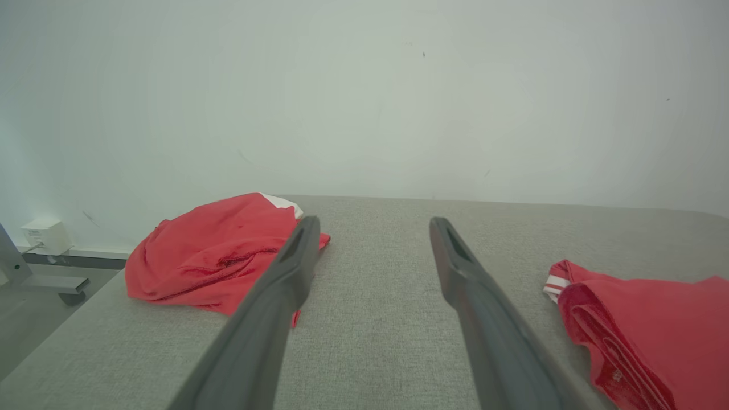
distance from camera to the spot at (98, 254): 744 millimetres.
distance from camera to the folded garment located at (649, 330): 192 millimetres.
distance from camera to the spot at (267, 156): 634 millimetres.
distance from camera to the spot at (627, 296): 216 millimetres.
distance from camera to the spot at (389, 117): 596 millimetres.
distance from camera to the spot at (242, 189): 668 millimetres.
